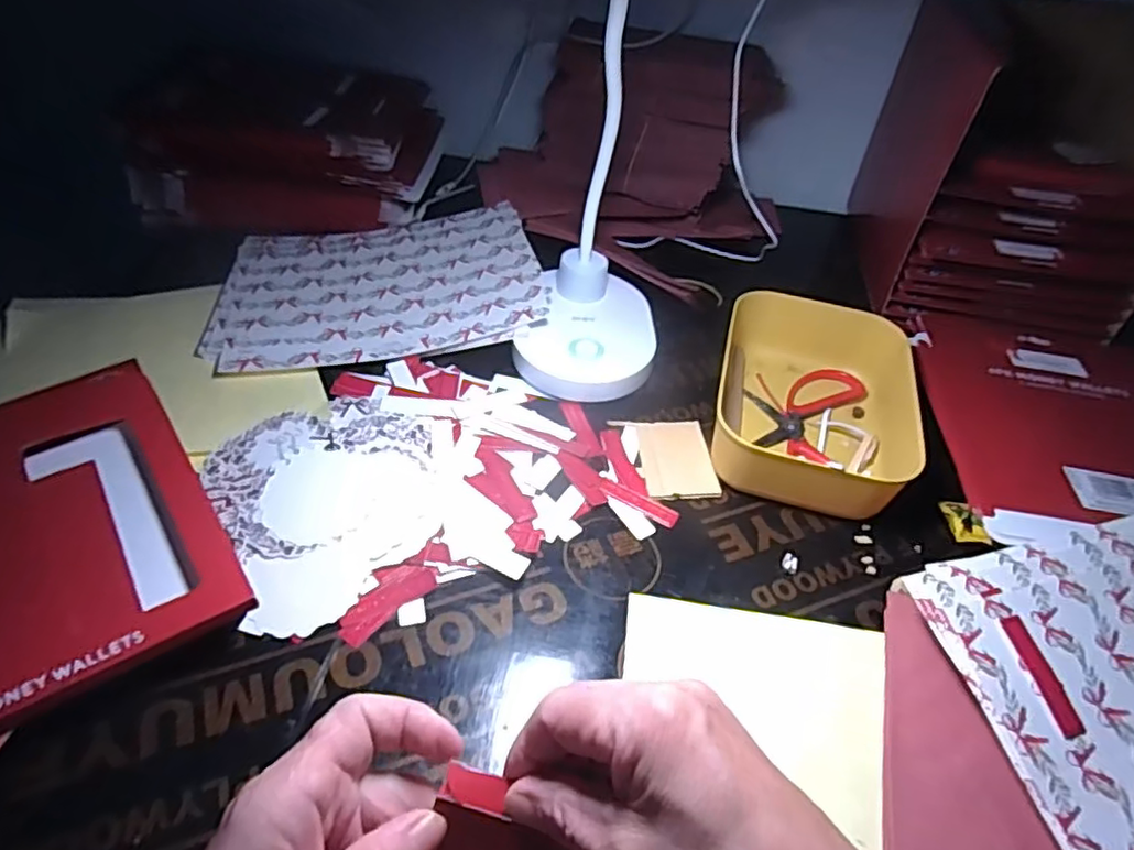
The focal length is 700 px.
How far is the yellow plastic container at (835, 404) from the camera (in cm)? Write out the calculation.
Endpoints: (817, 300), (817, 512)
Real size ≈ 15.9 cm
Size in the image = 512 − 300 = 212 px
Distance = focal length × real size ÷ size in the image = 700 × 15.9 ÷ 212 = 52.5 cm
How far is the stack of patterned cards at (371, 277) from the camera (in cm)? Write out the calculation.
Endpoints: (199, 342), (548, 295)
Real size ≈ 30.7 cm
Size in the image = √((548 − 199)² + (342 − 295)²) = 352 px
Distance = focal length × real size ÷ size in the image = 700 × 30.7 ÷ 352 = 61.1 cm
